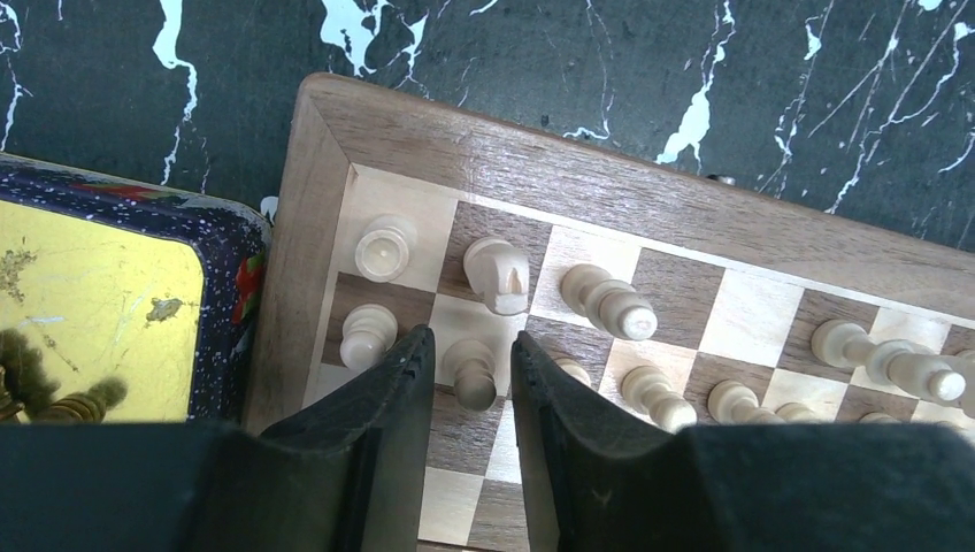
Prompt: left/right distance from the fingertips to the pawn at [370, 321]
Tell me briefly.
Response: Maybe 2.9 centimeters left.

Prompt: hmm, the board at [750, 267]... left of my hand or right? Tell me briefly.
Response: My answer: right.

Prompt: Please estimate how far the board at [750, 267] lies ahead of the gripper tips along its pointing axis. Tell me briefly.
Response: Approx. 2.7 centimeters.

